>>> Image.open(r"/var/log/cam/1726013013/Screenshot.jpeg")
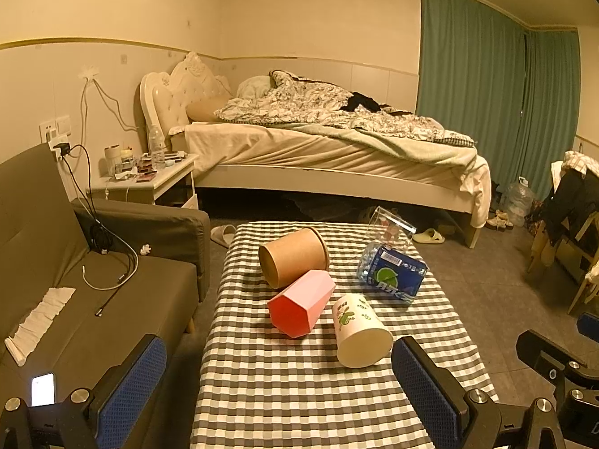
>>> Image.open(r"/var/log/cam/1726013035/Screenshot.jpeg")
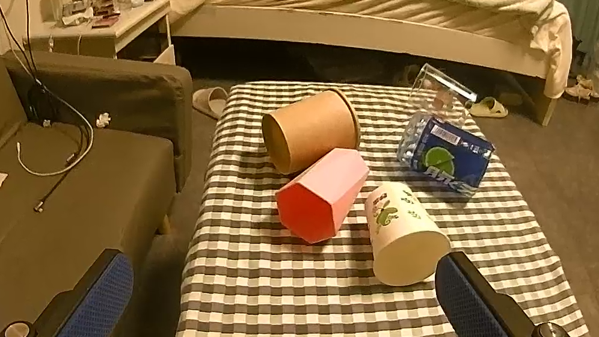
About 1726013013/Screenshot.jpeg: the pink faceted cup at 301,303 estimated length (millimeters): 107
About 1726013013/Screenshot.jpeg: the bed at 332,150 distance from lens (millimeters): 1370
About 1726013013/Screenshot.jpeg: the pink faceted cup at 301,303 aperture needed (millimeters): 58
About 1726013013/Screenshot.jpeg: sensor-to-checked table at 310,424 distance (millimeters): 264
